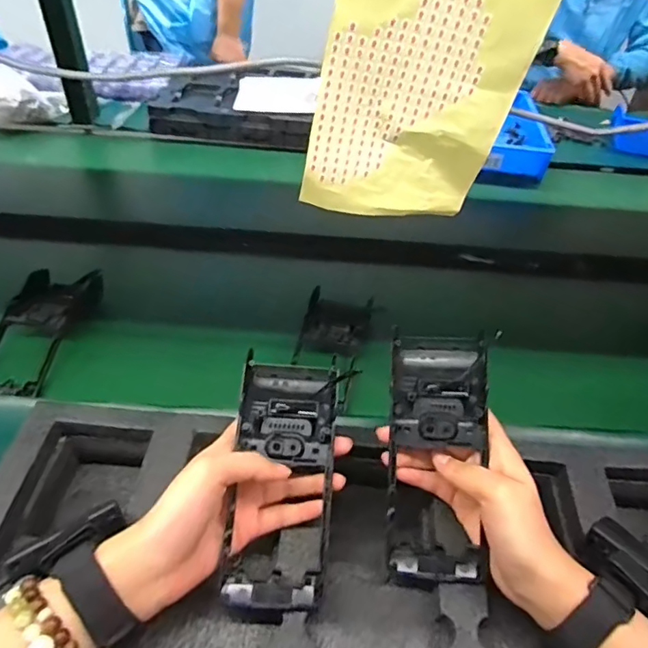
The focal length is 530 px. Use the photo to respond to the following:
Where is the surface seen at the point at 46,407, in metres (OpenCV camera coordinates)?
(-0.226, 0.066, 0.462)

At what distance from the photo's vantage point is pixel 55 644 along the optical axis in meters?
0.31

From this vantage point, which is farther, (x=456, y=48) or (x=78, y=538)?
(x=78, y=538)

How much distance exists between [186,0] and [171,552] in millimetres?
1319

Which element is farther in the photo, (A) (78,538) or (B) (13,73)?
(B) (13,73)

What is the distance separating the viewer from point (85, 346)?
24.51 inches

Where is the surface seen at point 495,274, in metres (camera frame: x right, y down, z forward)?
(0.262, -0.077, 0.775)

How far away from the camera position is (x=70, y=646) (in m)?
0.32

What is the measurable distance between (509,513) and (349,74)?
299 mm

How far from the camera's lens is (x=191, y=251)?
823 millimetres

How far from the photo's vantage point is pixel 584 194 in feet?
2.98

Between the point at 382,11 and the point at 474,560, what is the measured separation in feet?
1.20

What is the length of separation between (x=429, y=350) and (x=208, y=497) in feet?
0.69

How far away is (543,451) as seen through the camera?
45.9 centimetres

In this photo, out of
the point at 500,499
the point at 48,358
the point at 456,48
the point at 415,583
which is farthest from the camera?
the point at 48,358

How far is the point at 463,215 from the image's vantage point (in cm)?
94.7

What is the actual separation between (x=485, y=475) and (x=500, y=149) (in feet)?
2.49

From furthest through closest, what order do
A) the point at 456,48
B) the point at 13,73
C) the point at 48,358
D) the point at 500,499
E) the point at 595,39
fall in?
the point at 595,39
the point at 13,73
the point at 48,358
the point at 500,499
the point at 456,48

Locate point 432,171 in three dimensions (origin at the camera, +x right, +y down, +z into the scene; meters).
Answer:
(0.080, -0.110, 0.369)

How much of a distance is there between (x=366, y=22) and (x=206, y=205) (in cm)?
68.6

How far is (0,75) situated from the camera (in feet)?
3.29

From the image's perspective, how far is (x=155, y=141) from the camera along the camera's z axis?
1030 millimetres

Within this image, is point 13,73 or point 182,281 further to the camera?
point 13,73
